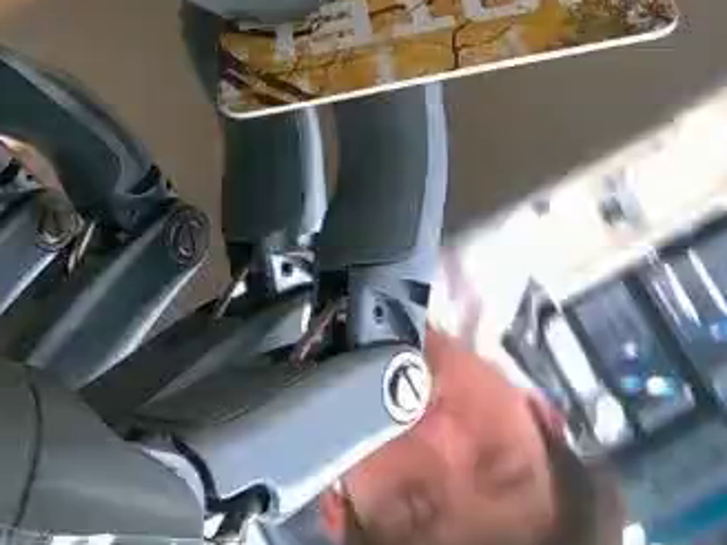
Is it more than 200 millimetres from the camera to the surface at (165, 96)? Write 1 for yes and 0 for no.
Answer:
1
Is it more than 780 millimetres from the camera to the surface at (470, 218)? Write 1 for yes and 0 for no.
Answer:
0
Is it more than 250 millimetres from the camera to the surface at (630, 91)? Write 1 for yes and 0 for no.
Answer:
1
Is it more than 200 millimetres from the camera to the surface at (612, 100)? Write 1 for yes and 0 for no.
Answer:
1
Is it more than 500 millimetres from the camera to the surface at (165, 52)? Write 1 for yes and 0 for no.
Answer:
0
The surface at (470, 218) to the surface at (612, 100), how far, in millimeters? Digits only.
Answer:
71
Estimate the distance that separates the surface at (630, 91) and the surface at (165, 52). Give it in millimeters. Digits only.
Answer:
194
